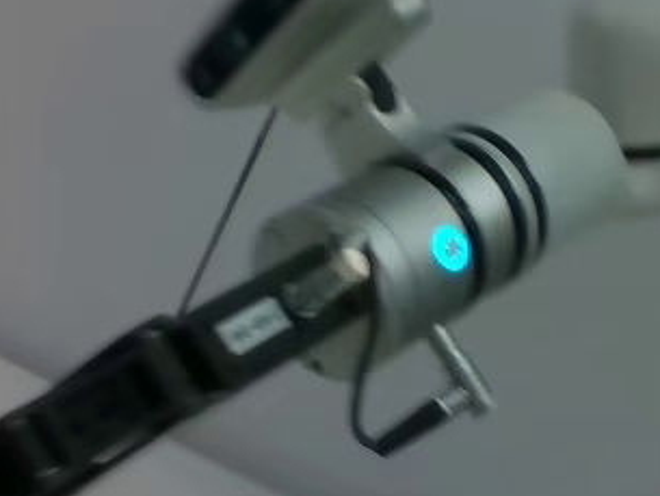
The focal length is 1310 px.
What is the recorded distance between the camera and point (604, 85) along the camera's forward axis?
551mm

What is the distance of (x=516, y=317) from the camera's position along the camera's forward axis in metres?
0.808

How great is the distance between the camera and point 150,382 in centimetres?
40.3

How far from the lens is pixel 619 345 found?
0.799 meters

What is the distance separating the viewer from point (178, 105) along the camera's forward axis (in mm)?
834

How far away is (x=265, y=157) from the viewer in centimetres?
83.0

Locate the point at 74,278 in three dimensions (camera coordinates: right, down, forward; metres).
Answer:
(-0.163, 0.020, 0.853)

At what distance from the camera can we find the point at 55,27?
2.756 ft

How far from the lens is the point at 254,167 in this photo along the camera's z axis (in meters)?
0.832

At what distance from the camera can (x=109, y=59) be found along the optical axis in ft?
2.747

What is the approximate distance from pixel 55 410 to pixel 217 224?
44.5 centimetres

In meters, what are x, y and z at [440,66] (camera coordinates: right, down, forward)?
(0.068, -0.112, 0.810)

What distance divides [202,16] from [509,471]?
0.342 meters

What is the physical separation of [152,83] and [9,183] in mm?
113

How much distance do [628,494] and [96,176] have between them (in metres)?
0.389

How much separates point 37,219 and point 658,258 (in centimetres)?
39.1

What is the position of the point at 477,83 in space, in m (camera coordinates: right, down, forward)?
(0.090, -0.101, 0.807)

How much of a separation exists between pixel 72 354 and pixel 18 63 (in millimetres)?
187
